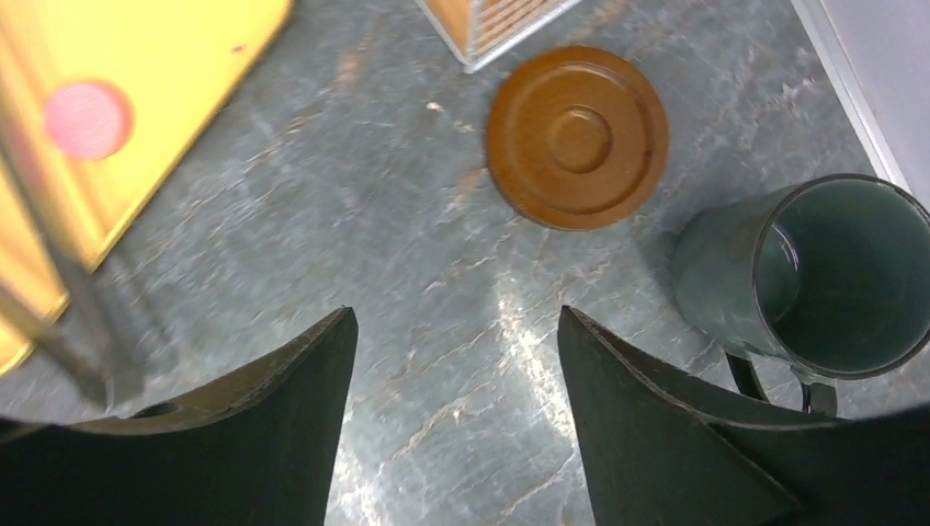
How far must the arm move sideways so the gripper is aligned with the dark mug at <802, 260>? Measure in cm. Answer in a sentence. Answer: The horizontal offset in the image from the tool tip to the dark mug at <802, 260> is 20.5 centimeters right.
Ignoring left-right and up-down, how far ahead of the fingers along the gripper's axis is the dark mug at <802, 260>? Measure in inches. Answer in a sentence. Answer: The approach-axis offset between the TCP and the dark mug at <802, 260> is 3.8 inches.
